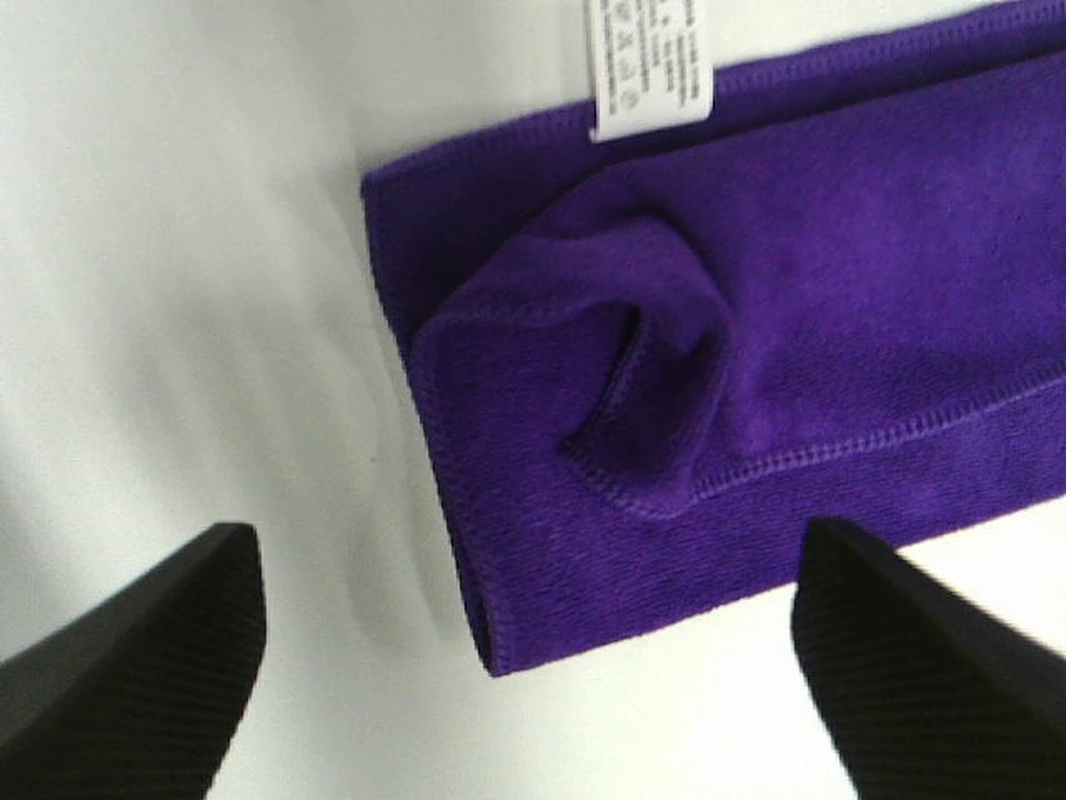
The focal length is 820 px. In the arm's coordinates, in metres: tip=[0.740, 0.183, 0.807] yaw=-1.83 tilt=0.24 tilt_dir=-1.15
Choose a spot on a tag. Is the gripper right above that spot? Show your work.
Tag: at (648, 67)
Where the gripper would land: (464, 434)
Offset right in the picture ≈ 0.042 m
Offset up in the picture ≈ 0.083 m
Picture right, in the arm's axes = (cos(yaw), sin(yaw)) = (cos(-1.83), sin(-1.83)) = (-0.256, -0.967)
Picture up, in the arm's axes = (-sin(yaw), cos(yaw)) = (0.967, -0.256)
Move = offset right * picture right + offset up * picture up = 0.042 * (-0.256, -0.967) + 0.083 * (0.967, -0.256) = (0.070, -0.062) m
New position = tip + move = (0.740, 0.183) + (0.070, -0.062) = (0.810, 0.121) m
Length of the move = sqrt(0.070^2 + (-0.062)^2) = 0.094 m
Lined up (within 0.02 m)? 0.094 >= 0.02, so no
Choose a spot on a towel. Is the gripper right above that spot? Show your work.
Towel: at (801, 284)
Where the gripper would land: (464, 434)
Offset right in the picture ≈ 0.078 m
Offset up in the picture ≈ 0.035 m
Picture right, in the arm's axes = (cos(yaw), sin(yaw)) = (cos(-1.83), sin(-1.83)) = (-0.256, -0.967)
Picture up, in the arm's axes = (-sin(yaw), cos(yaw)) = (0.967, -0.256)
Move = offset right * picture right + offset up * picture up = 0.078 * (-0.256, -0.967) + 0.035 * (0.967, -0.256) = (0.014, -0.084) m
New position = tip + move = (0.740, 0.183) + (0.014, -0.084) = (0.754, 0.099) m
Length of the move = sqrt(0.014^2 + (-0.084)^2) = 0.085 m
Lined up (within 0.02 m)? 0.085 >= 0.02, so no
